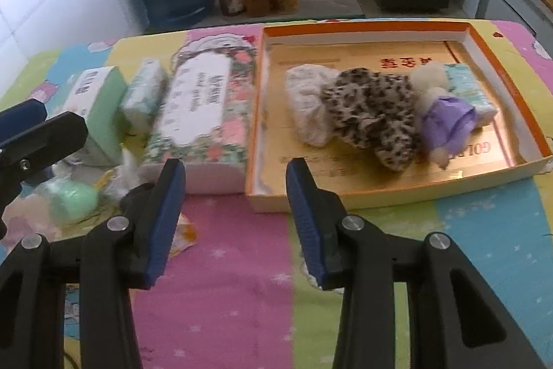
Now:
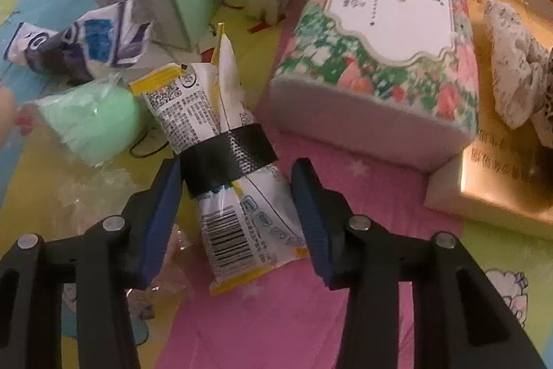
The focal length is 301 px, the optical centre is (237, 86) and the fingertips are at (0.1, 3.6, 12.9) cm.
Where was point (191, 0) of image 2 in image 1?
[105, 141]
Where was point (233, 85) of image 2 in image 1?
[134, 169]
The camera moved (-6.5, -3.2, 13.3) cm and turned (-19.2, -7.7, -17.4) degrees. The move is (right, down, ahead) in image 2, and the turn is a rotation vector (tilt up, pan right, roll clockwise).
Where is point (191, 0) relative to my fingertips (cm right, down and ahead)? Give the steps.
In image 1: (105, 141)
Lens distortion: too large to triangulate
Estimated depth ≈ 15.5 cm
Right of the camera ≈ -2.5 cm
Down from the camera ≈ -4.6 cm
Offset = (right, down, depth) - fingertips = (-2.5, -4.6, 15.5) - (0.1, 3.6, 12.9) = (-2.6, -8.2, 2.6) cm
Would closing now pinch that exact spot? no
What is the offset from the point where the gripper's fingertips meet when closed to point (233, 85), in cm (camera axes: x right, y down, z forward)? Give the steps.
In image 1: (134, 169)
Lens distortion: too large to triangulate
Estimated depth ≈ 13.5 cm
Right of the camera = (x - centre x) · depth / focal length = (233 - 237) · 13.5 / 301 = -0.2 cm
Down from the camera = (y - centre y) · depth / focal length = (85 - 86) · 13.5 / 301 = 0.0 cm
Offset = (right, down, depth) - fingertips = (-0.2, 0.0, 13.5) - (0.1, 3.6, 12.9) = (-0.3, -3.6, 0.6) cm
Would closing now pinch that exact spot? no
